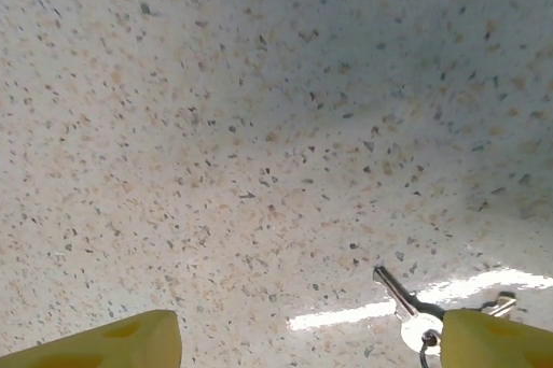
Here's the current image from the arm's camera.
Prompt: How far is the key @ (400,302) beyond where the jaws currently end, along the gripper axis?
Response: It's 3.1 cm.

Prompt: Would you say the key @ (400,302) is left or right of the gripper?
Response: Right, that's it.

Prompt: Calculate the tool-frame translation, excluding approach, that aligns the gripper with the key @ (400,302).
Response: You'd move 2.9 cm right and 2.1 cm down.

